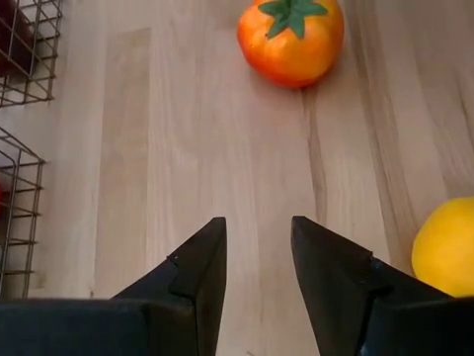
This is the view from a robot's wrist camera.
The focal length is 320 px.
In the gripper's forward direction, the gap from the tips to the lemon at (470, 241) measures 6.1 cm.
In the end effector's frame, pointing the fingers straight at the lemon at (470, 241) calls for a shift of 12.7 cm to the right and 3.8 cm down.
